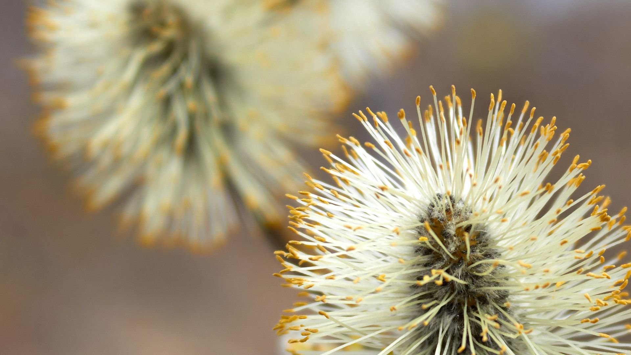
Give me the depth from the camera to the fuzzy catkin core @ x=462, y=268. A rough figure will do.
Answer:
4cm
